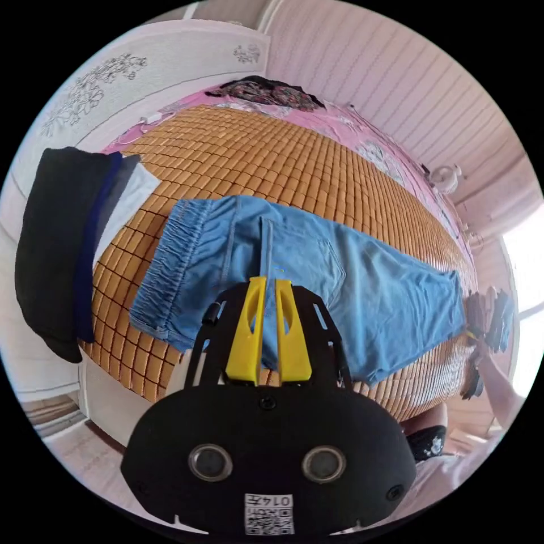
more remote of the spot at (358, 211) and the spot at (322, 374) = The spot at (358, 211)
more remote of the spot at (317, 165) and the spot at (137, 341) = The spot at (317, 165)
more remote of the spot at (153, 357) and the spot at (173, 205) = The spot at (173, 205)
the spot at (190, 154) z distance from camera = 304 millimetres
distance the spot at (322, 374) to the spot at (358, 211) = 419 millimetres
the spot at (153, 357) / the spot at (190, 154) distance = 452 millimetres
